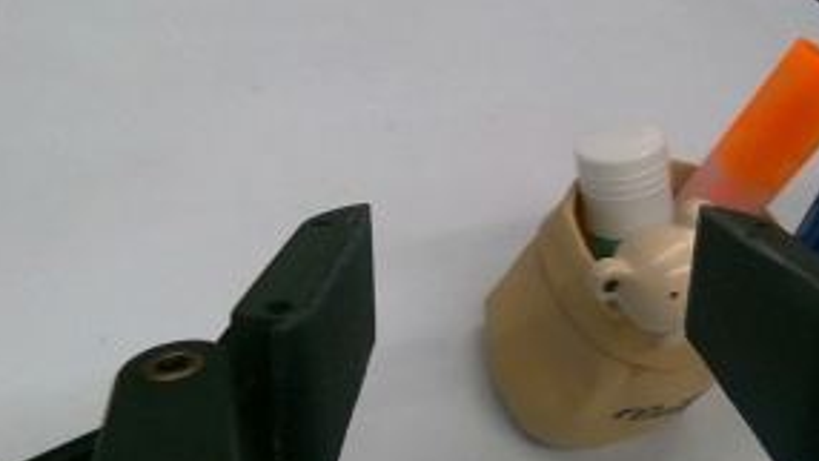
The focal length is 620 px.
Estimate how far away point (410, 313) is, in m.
0.234
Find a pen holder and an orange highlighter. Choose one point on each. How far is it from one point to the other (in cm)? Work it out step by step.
Pen holder: at (597, 385), depth ≈ 18.1 cm
Orange highlighter: at (814, 87), depth ≈ 16.9 cm
Difference in the image plane ≈ 10.2 cm
Depth difference = 18.1 - 16.9 = 1.2 cm
Distance = sqrt(difference in the image plane^2 + depth difference^2) = sqrt(10.2^2 + 1.2^2) = 10.3 cm
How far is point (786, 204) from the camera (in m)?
0.339
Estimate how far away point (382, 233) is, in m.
0.255
